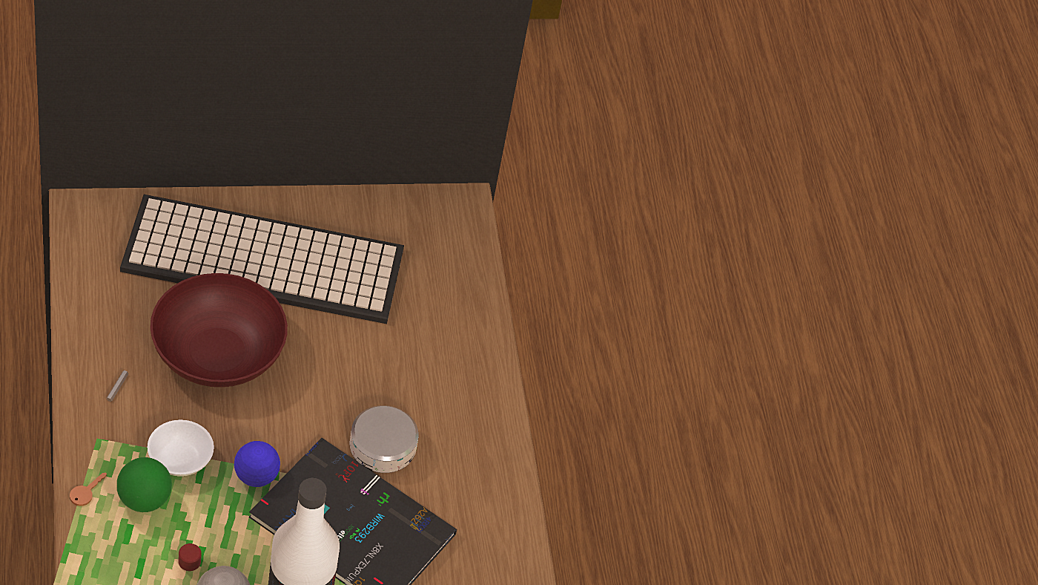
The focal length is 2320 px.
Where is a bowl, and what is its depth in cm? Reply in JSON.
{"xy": [181, 447], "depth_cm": 289.9}
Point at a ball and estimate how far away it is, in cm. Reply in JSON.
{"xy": [144, 485], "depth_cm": 279.0}
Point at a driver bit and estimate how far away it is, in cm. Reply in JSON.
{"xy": [117, 386], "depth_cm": 293.9}
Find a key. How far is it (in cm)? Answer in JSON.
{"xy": [84, 492], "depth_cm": 284.0}
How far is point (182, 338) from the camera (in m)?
3.000
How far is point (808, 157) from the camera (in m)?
4.354
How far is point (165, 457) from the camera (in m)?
2.886
